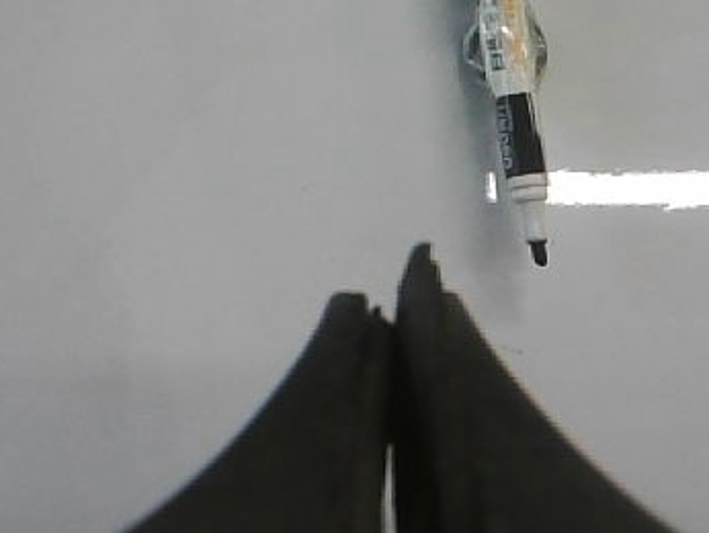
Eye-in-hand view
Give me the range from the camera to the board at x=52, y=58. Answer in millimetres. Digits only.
370

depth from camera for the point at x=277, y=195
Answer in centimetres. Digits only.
36.6

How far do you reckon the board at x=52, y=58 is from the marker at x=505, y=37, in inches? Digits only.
6.6

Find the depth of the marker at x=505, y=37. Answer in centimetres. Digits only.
33.6

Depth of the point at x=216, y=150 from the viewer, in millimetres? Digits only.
367

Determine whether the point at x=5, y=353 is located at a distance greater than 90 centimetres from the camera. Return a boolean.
False

